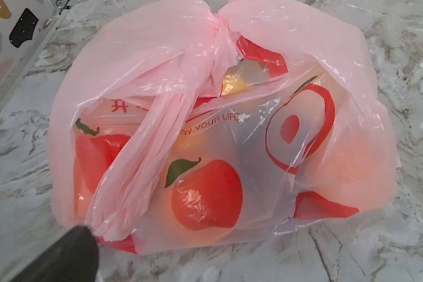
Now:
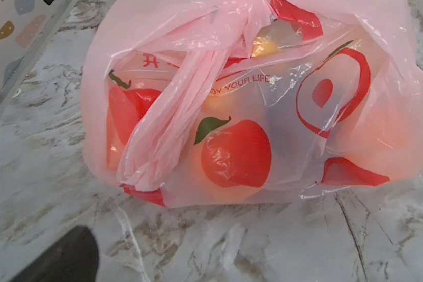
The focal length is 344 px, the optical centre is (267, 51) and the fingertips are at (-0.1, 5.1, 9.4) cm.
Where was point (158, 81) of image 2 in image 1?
[127, 126]
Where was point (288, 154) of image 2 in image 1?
[259, 192]
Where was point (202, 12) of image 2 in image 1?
[169, 56]
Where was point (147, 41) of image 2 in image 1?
[115, 88]
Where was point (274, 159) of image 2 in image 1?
[245, 198]
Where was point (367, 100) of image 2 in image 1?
[331, 134]
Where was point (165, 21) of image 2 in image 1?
[132, 68]
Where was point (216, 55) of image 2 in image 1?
[184, 98]
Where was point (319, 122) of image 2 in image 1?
[287, 158]
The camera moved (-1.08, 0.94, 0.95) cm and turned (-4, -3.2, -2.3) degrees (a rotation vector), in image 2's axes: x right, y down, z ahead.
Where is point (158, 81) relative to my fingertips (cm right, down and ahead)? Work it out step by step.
Same point in image 1: (127, 126)
Lens distortion: small, but non-square pixels can throw off triangulation
Depth ≈ 25.9 cm
Right of the camera ≈ -8.2 cm
Down from the camera ≈ 2.1 cm
From the fingertips = (right, down, depth) − fingertips = (-8.2, 2.1, 25.9) − (-0.1, 5.1, 9.4) = (-8.1, -3.0, 16.5) cm
Between the fingers? no
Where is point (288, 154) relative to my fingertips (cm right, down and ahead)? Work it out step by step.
Same point in image 1: (259, 192)
Lens distortion: small
With the camera's turn undone = (259, 192) rotated by (4, 3.2, 2.3) degrees = (273, 165)
Parallax in x = 273 − 288 = -15 px
Pixels from centre = 273 − 267 = 6 px
Depth = (focal length × move right − pixels from centre × move ahead) ÷ parallax = (344 × (-1.08) − 6 × 0.95) ÷ (-15) = (-371.52 − 5.7) ÷ (-15) = -377.22 ÷ (-15) = 25.1 cm
Right of the camera ≈ 1.5 cm
Down from the camera ≈ 7.0 cm
From the fingertips = (right, down, depth) − fingertips = (1.5, 7.0, 25.1) − (-0.1, 5.1, 9.4) = (1.6, 1.9, 15.7) cm
Between the fingers? no
